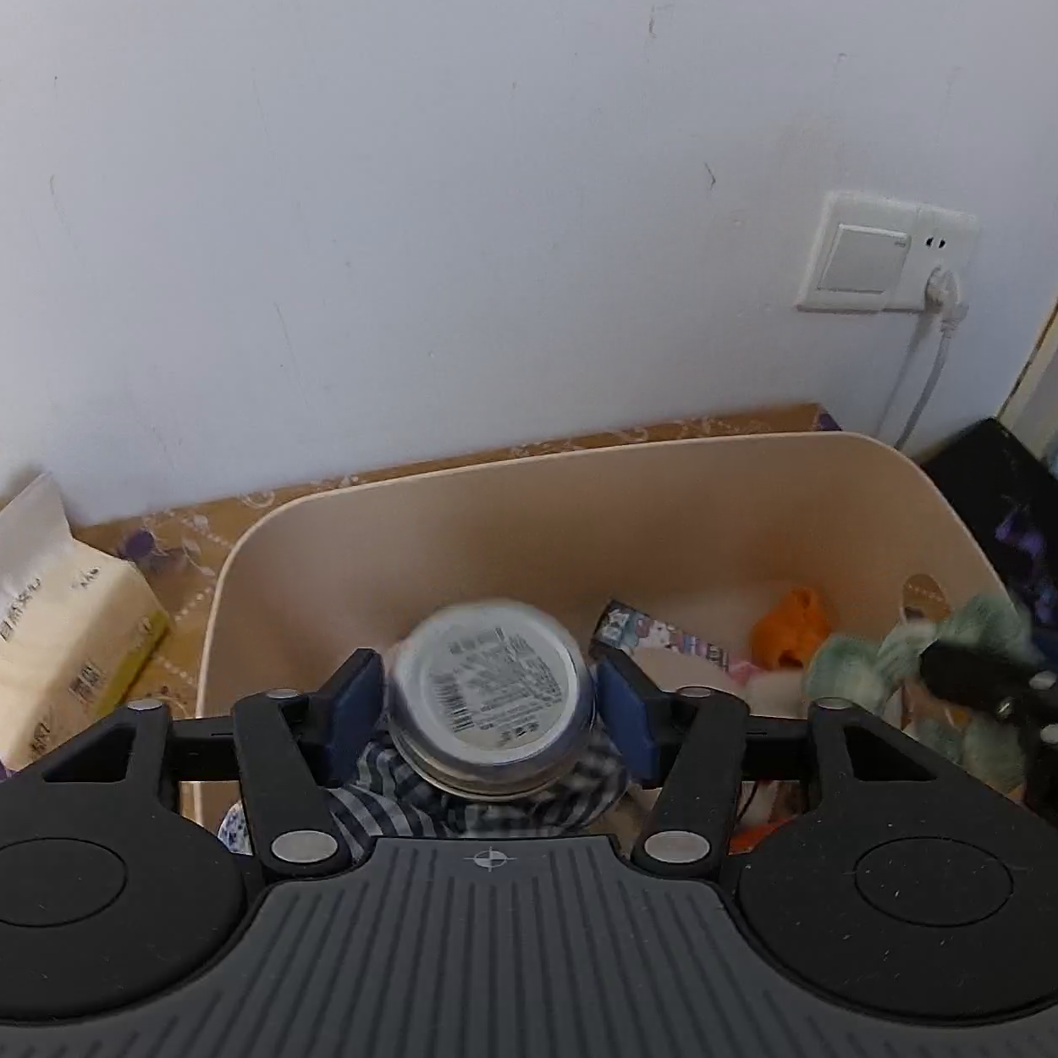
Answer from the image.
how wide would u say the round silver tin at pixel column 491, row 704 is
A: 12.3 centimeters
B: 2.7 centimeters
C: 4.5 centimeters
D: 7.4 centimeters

C

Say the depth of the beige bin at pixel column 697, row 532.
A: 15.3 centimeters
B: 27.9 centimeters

B

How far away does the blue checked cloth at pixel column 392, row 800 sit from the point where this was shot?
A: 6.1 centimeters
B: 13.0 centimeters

B

